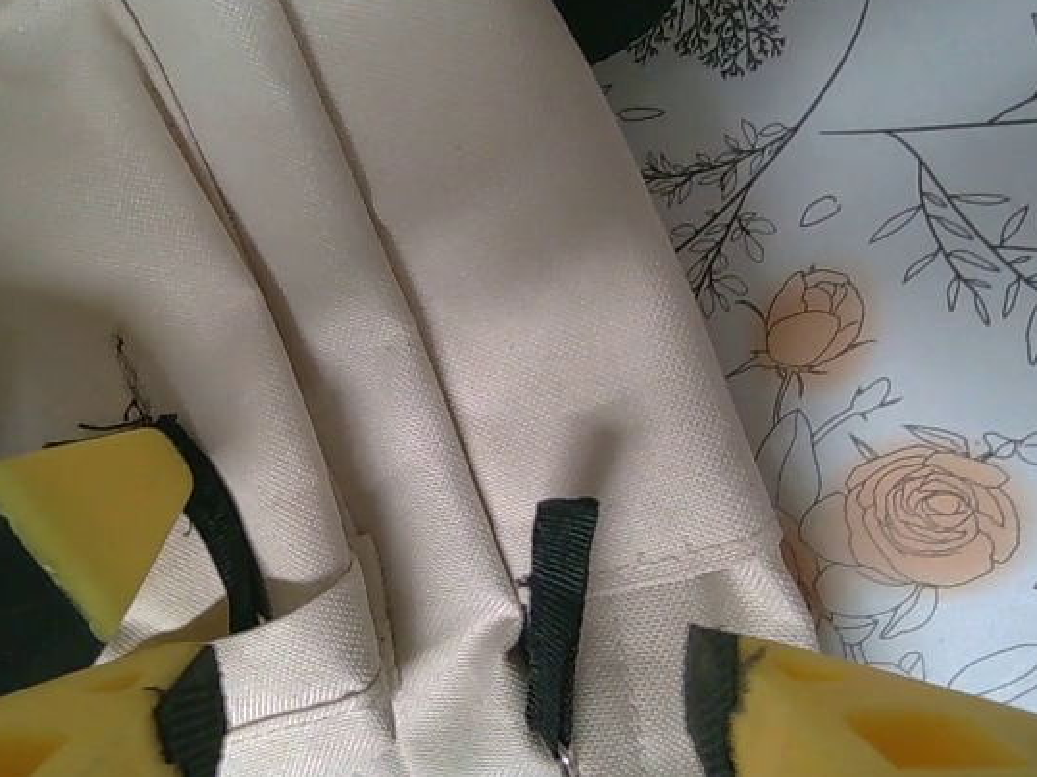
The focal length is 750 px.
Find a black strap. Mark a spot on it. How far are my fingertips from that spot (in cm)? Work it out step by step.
Where the fingertips would meet: pixel (457, 674), depth ≈ 9.3 cm
Black strap: pixel (564, 527), depth ≈ 12.3 cm
Ahead = object depth - fingertip depth = 12.3 - 9.3 = 3.0 cm
Right of the fingertips ≈ 1.8 cm
Down from the fingertips ≈ -1.3 cm
Distance = √(ahead² + right² + down²) = √(3.0² + 1.8² + (-1.3)²) = 3.7 cm
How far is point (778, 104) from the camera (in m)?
0.134
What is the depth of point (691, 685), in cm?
9.3
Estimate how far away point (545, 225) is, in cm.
12.2
